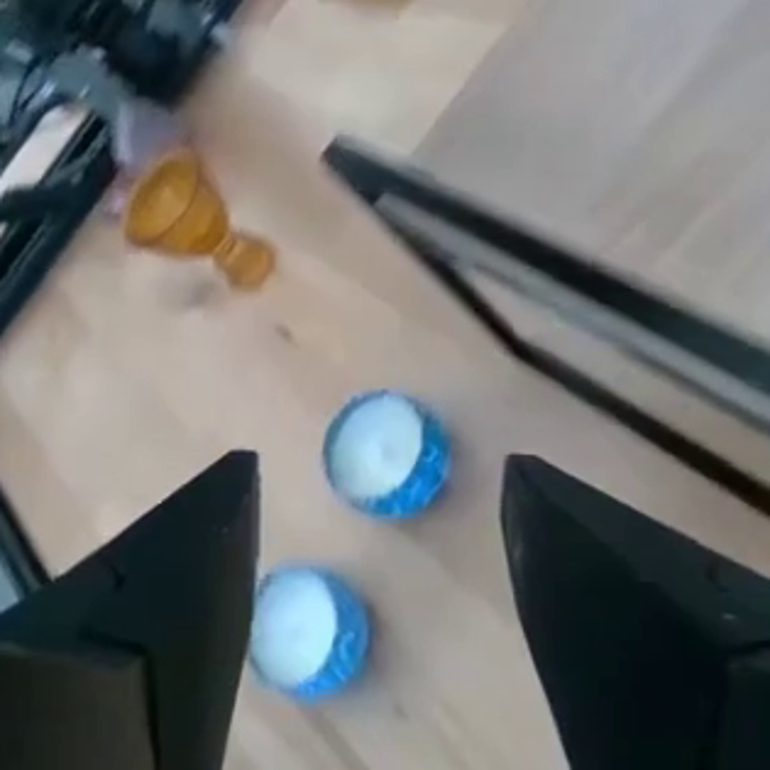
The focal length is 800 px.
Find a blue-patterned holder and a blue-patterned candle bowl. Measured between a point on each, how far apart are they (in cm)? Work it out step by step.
Blue-patterned holder: pixel (411, 495), depth ≈ 38.3 cm
Blue-patterned candle bowl: pixel (385, 441), depth ≈ 39.9 cm
Difference across the image ≈ 2.7 cm
Depth difference = 39.9 - 38.3 = 1.6 cm
Distance = sqrt(difference across the image^2 + depth difference^2) = sqrt(2.7^2 + 1.6^2) = 3.1 cm
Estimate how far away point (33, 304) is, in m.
0.70
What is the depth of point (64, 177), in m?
0.69
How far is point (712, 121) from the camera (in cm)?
23.6
